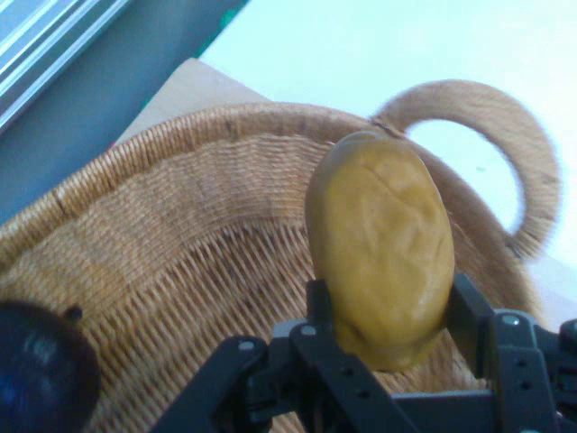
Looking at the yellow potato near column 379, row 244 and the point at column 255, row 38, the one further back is the point at column 255, row 38.
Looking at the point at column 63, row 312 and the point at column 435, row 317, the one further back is the point at column 63, row 312.
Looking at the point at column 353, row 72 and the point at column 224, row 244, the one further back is the point at column 353, row 72.
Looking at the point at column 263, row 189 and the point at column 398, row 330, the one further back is the point at column 263, row 189.
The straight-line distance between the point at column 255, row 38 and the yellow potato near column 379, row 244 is 280 mm.
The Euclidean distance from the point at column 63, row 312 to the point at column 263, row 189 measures 136 mm.
